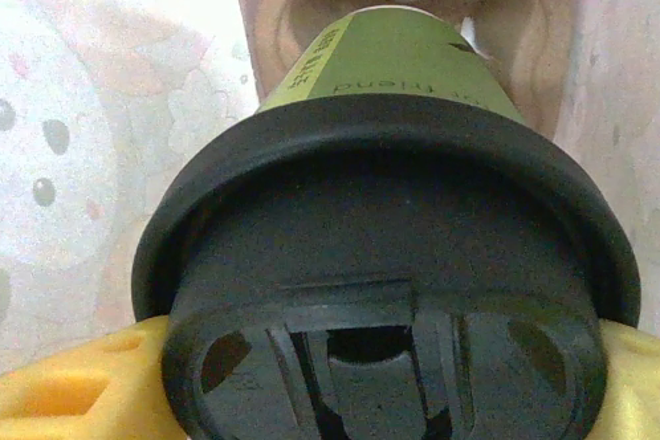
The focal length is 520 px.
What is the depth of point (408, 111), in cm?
7.6
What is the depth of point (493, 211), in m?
0.08
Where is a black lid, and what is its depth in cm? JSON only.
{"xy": [385, 273], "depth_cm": 6.7}
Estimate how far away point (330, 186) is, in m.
0.08
